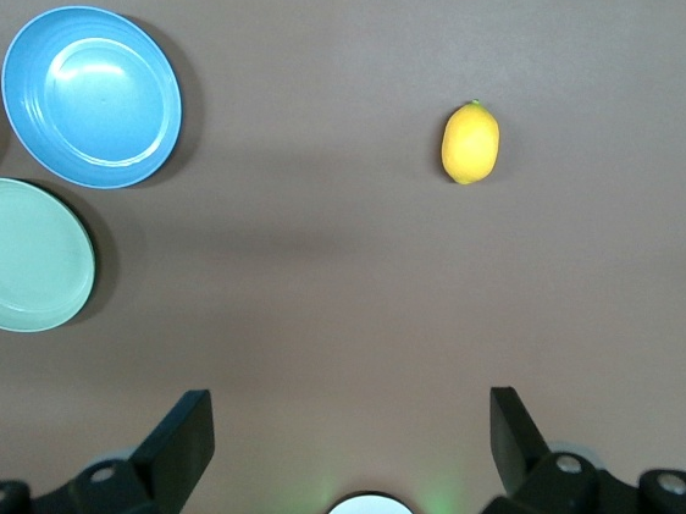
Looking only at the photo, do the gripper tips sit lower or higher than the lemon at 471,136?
lower
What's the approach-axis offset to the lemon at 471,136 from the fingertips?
34.9 cm
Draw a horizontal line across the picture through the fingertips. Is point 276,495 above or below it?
below
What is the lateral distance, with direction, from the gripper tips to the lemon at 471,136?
10.7 cm right
